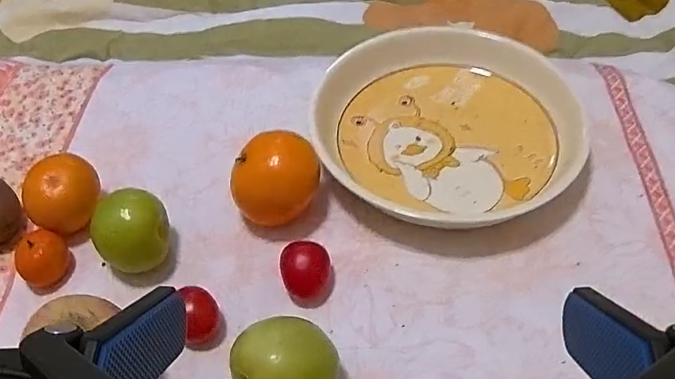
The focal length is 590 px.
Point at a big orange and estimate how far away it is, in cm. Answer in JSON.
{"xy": [275, 177], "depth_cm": 35.5}
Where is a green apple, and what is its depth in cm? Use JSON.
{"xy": [285, 367], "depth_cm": 27.1}
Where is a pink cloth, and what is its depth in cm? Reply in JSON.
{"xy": [441, 300], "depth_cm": 34.4}
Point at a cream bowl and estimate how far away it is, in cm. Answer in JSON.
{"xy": [572, 157], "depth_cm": 38.9}
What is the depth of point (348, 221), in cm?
38.6
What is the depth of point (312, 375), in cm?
27.4
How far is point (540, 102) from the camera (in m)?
0.448
